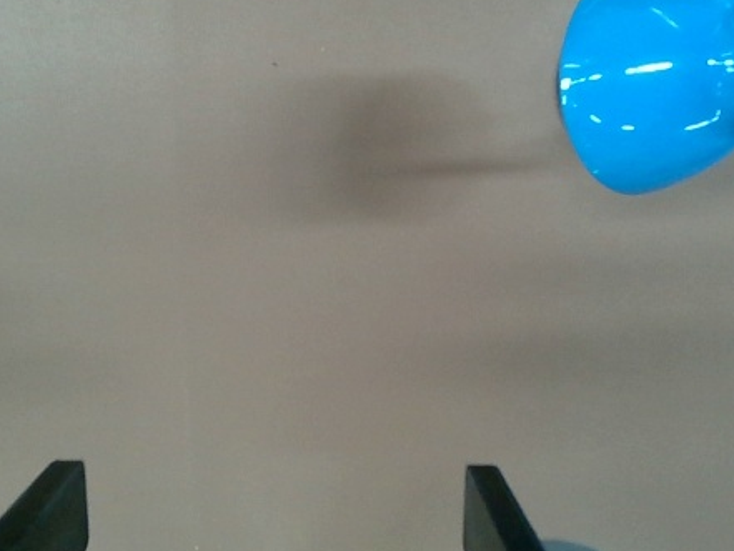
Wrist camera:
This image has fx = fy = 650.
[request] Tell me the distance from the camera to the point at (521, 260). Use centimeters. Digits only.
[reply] 58.4
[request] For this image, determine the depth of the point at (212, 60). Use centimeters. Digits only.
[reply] 52.1
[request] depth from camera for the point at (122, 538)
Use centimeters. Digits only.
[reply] 62.7
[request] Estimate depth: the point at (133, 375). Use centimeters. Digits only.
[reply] 58.5
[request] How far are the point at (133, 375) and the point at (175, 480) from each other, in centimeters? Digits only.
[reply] 11.3
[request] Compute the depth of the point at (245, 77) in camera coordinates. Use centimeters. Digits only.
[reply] 52.6
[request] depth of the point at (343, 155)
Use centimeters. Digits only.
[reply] 54.9
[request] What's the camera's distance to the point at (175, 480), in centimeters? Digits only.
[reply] 61.5
